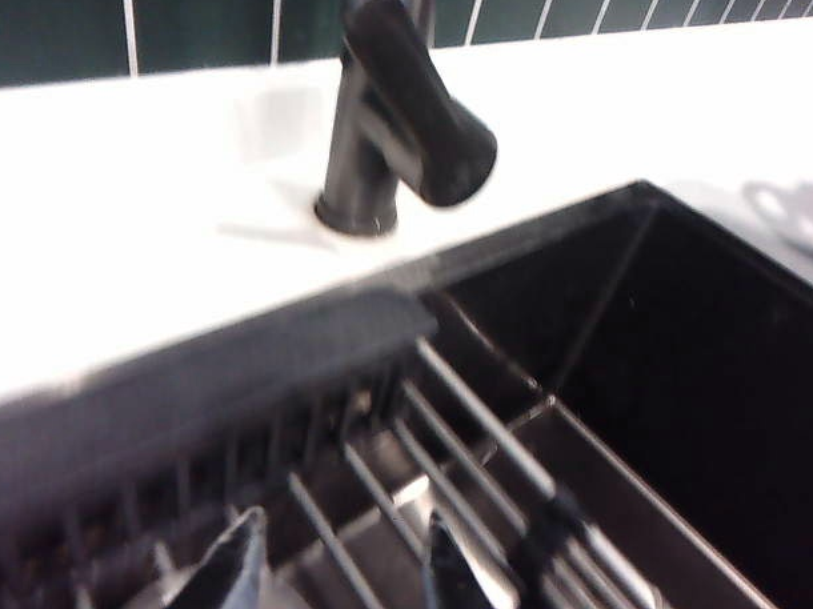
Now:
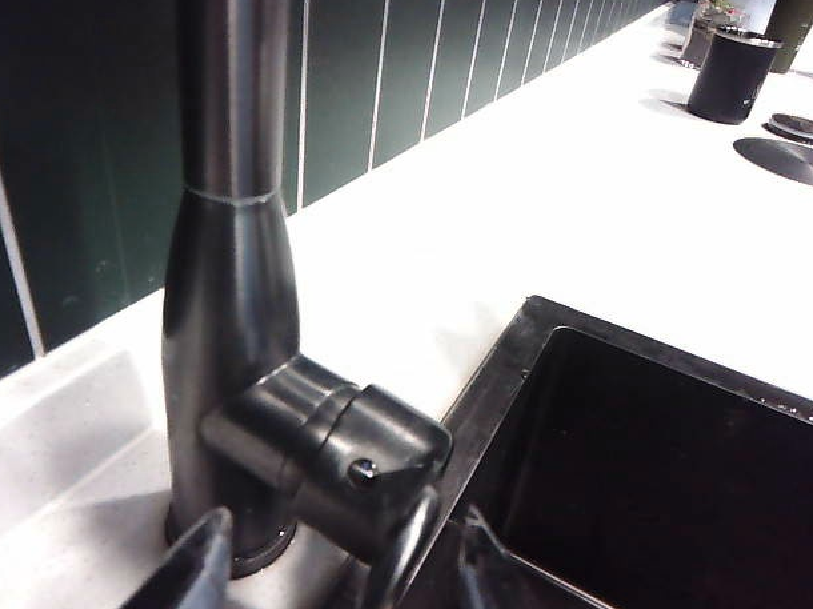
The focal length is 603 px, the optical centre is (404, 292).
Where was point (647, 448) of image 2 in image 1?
[697, 327]
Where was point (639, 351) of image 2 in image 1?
[715, 237]
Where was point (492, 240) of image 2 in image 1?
[630, 138]
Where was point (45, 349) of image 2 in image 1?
[279, 60]
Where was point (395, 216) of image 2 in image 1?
[549, 93]
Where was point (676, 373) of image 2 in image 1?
[740, 261]
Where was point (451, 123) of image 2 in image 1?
[630, 31]
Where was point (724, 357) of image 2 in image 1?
[797, 270]
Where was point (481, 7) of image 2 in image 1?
out of view
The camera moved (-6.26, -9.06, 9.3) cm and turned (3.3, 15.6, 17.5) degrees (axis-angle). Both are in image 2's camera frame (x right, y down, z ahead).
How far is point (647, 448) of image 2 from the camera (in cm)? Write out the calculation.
Same point in image 1: (697, 327)
Lens distortion: small
Without the rotation = (697, 327) rotated by (-3.3, -15.6, -17.5) degrees = (518, 298)
Disparity in y = 298 - 448 = -150 px
Pixels from centre = 298 - 292 = 6 px
Depth = (focal length * move down - pixels from centre * move ahead) / disparity = (603 * (-9.06) - 6 * 9.3) / (-150) = (-5463.18 - 55.8) / (-150) = -5518.98 / (-150) = 36.8 cm
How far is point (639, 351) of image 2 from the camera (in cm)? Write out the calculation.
Same point in image 1: (715, 237)
Lens distortion: small
Without the rotation = (715, 237) rotated by (-3.3, -15.6, -17.5) degrees = (507, 216)
Disparity in y = 216 - 351 = -135 px
Pixels from centre = 216 - 292 = -76 px
Depth = (focal length * move down - pixels from centre * move ahead) / disparity = (603 * (-9.06) - (-76) * 9.3) / (-135) = (-5463.18 - (-706.8)) / (-135) = -4756.38 / (-135) = 35.2 cm
